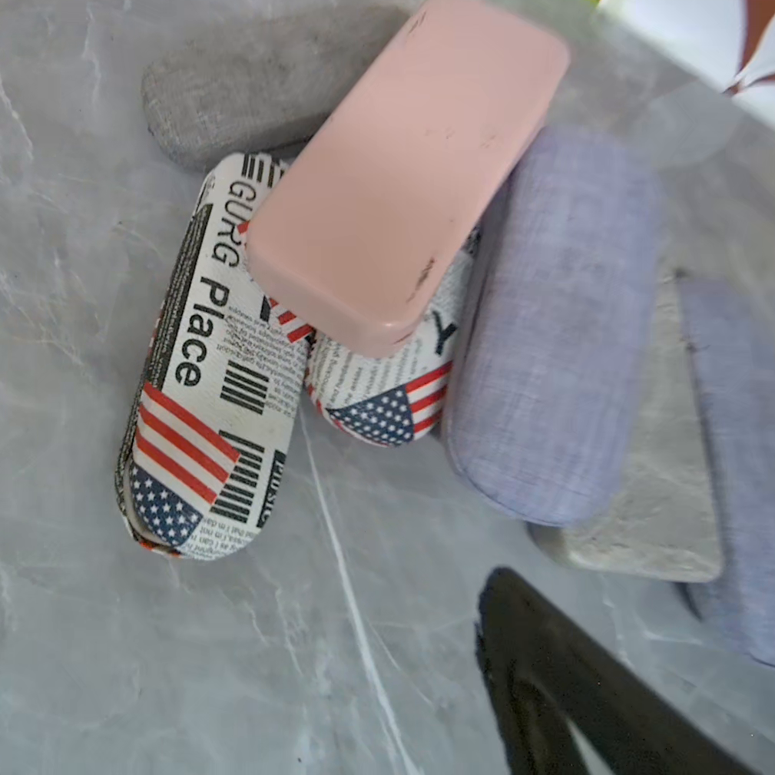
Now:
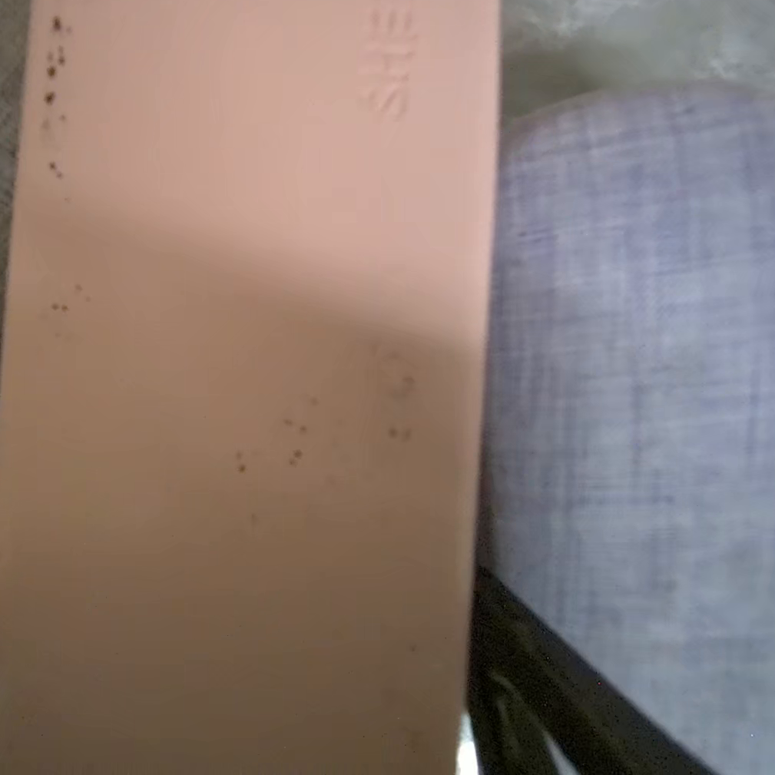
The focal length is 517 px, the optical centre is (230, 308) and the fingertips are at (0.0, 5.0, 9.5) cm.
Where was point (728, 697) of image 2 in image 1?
[582, 323]
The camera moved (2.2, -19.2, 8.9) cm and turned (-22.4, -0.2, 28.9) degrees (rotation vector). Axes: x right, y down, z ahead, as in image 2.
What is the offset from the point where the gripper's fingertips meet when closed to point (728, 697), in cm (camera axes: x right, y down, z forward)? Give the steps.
Match in image 1: (582, 323)
Lens distortion: small
With the camera's turn undone = (582, 323) rotated by (22.4, 0.2, -28.9) degrees = (538, -86)
Parallax in y = -86 − 697 = -783 px
Pixels from centre = -86 − 308 = -394 px
Depth = (focal length × move down − pixels from centre × move ahead) / parallax = (517 × (-19.2) − (-394) × 8.9) / (-783) = (-9926.4 − (-3506.6)) / (-783) = -6419.8 / (-783) = 8.2 cm
Right of the camera ≈ 7.9 cm
Down from the camera ≈ 5.8 cm
From the fingertips = (right, down, depth) − fingertips = (7.9, 5.8, 8.2) − (0.0, 5.0, 9.5) = (7.9, 0.8, -1.3) cm
Would closing now pinch that exact spot? no
